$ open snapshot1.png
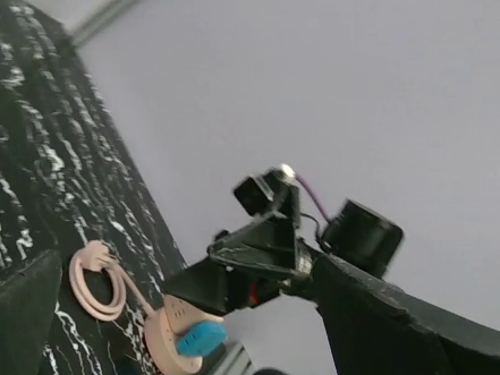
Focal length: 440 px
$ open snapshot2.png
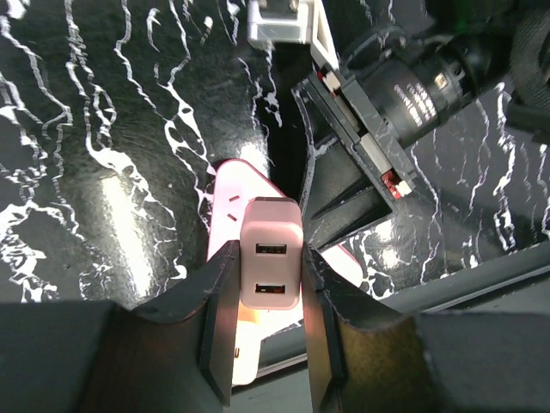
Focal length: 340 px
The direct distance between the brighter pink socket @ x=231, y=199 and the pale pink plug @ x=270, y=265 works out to 10.6 cm.
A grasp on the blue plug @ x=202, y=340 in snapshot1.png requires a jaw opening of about 6.5 cm.
